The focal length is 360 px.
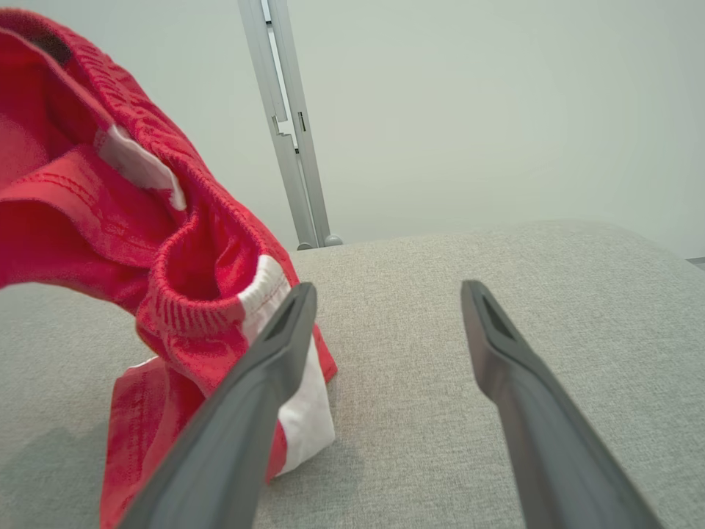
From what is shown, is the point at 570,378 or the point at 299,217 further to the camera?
the point at 299,217

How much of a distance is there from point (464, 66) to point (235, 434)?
0.668 m

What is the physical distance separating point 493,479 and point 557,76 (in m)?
0.645

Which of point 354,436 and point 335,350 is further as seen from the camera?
point 335,350

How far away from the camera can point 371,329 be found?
30.0 centimetres

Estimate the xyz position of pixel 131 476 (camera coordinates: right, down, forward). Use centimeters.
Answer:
(-12.2, 11.7, 20.3)

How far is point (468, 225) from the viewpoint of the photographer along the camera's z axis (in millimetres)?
696

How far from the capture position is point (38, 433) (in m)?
0.256

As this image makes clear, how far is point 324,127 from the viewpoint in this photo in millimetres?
640

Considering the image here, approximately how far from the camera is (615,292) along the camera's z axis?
30.2 cm

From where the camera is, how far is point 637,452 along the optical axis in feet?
0.611

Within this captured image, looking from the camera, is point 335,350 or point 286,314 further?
point 335,350

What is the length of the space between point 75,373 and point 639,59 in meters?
0.866

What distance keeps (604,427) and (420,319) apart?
0.146 m

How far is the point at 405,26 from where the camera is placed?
573 mm

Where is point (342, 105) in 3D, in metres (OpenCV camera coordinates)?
(-0.017, -0.275, 0.625)

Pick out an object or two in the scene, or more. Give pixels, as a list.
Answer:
- garment [30, 191]

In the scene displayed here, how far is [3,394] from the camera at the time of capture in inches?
11.72
